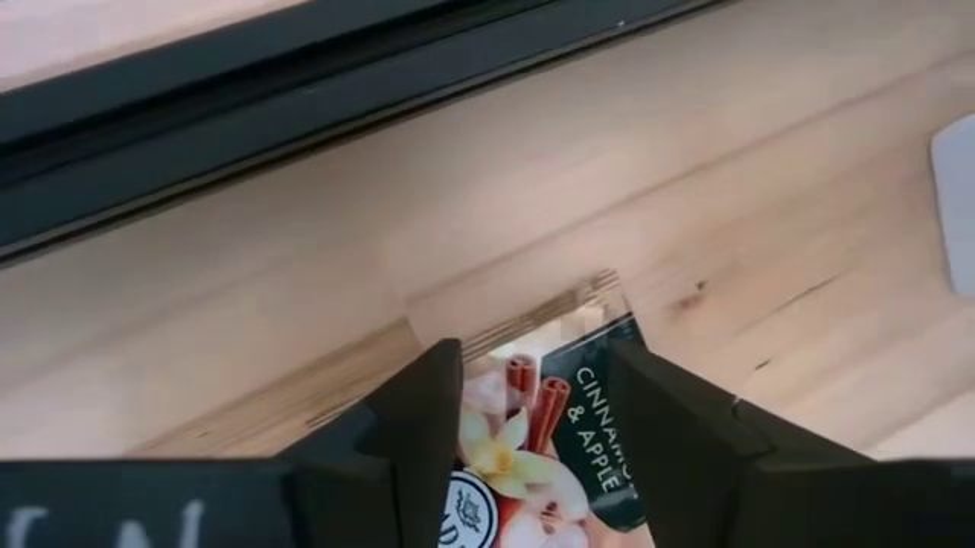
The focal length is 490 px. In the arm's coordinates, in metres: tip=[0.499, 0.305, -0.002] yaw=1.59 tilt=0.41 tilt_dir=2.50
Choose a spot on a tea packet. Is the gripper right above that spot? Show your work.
Tea packet: pixel (552, 408)
Going straight down, the gripper lands at: (537, 364)
Error right in the picture: about 0.003 m
Error up in the picture: about -0.009 m
Picture right, in the arm's axes = (cos(yaw), sin(yaw)) = (cos(1.59), sin(1.59)) = (-0.019, 1.000)
Picture up, in the arm's axes = (-sin(yaw), cos(yaw)) = (-1.000, -0.019)
Move = error right * picture right + error up * picture up = 0.003 * (-0.019, 1.000) + (-0.009) * (-1.000, -0.019) = (0.009, 0.003) m
Goal = tip + move = (0.499, 0.305) + (0.009, 0.003) = (0.508, 0.308) m
Length of the move = sqrt(0.009^2 + 0.003^2) = 0.009 m
Lined up (within 0.02 m)? 0.009 < 0.02, so yes
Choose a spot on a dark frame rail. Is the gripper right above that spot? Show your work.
Dark frame rail: pixel (305, 107)
Going straight down, the gripper lands at: (537, 364)
Error right in the picture: about -0.047 m
Error up in the picture: about 0.051 m
Picture right, in the arm's axes = (cos(yaw), sin(yaw)) = (cos(1.59), sin(1.59)) = (-0.019, 1.000)
Picture up, in the arm's axes = (-sin(yaw), cos(yaw)) = (-1.000, -0.019)
Move = error right * picture right + error up * picture up = -0.047 * (-0.019, 1.000) + 0.051 * (-1.000, -0.019) = (-0.050, -0.048) m
Goal = tip + move = (0.499, 0.305) + (-0.050, -0.048) = (0.449, 0.257) m
Length of the move = sqrt((-0.050)^2 + (-0.048)^2) = 0.069 m
Lined up (within 0.02 m)? 0.069 >= 0.02, so no
